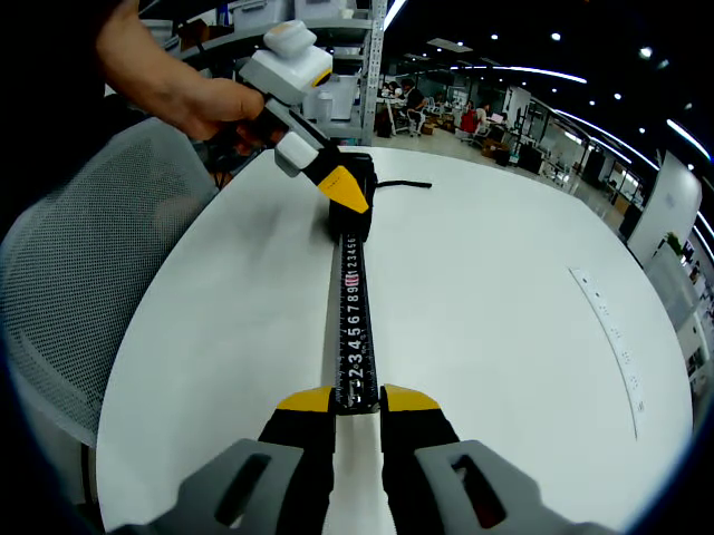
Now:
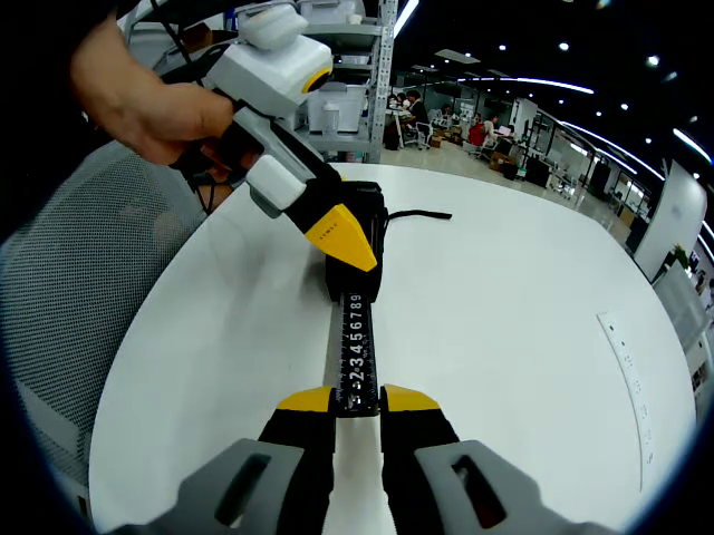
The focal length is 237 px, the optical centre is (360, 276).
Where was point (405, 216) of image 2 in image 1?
[393, 187]
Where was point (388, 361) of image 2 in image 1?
[380, 284]
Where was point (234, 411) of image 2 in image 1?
[256, 325]
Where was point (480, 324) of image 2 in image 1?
[455, 263]
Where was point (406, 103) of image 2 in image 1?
[398, 91]
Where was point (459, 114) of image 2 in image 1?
[451, 101]
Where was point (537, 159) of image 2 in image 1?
[530, 147]
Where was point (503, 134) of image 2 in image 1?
[496, 121]
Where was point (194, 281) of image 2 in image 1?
[216, 238]
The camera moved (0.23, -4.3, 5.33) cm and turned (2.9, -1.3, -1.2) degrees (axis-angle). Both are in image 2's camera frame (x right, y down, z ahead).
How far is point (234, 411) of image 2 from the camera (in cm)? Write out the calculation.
Match in image 1: (256, 325)
Lens distortion: too large to triangulate
Depth by eye ≈ 12.2 cm
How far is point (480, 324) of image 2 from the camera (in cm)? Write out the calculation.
Match in image 1: (455, 263)
Lens distortion: too large to triangulate
Depth by eye ≈ 19.0 cm
